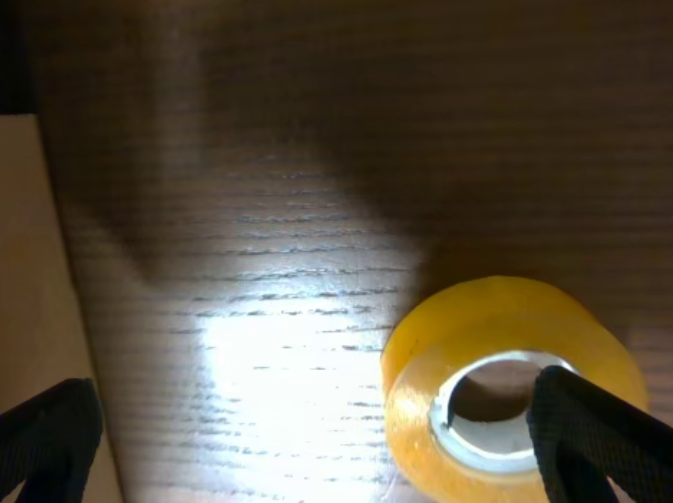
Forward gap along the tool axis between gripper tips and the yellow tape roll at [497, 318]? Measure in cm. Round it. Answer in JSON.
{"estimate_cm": 1}
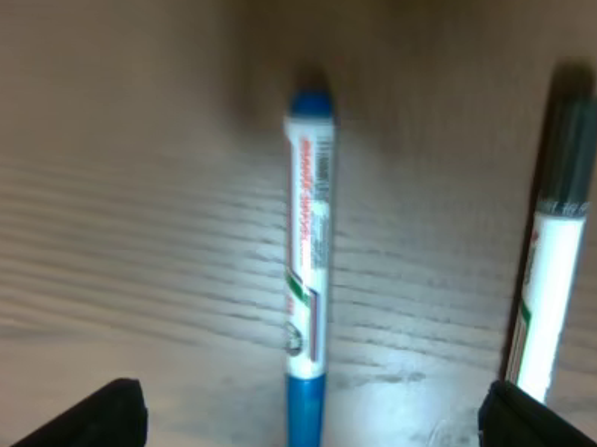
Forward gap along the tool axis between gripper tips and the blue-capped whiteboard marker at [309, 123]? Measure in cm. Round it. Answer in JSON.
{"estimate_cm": 8}
